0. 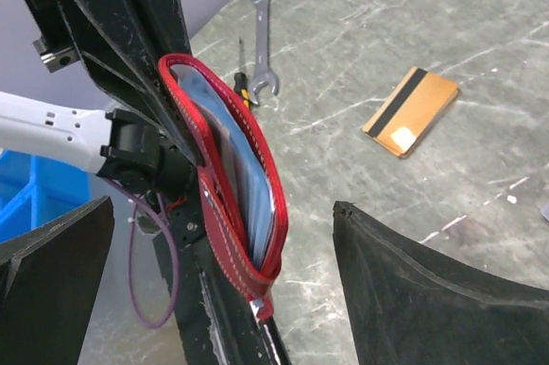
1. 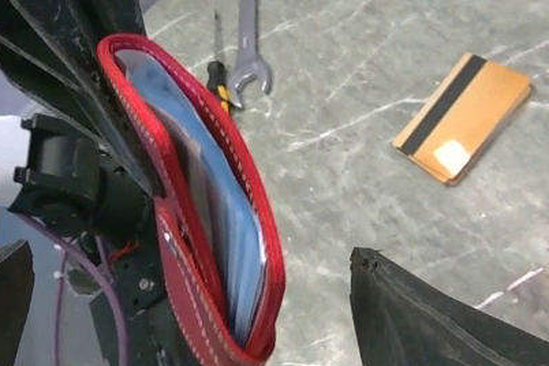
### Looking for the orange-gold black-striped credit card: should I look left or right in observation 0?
right

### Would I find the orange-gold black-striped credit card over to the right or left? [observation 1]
right

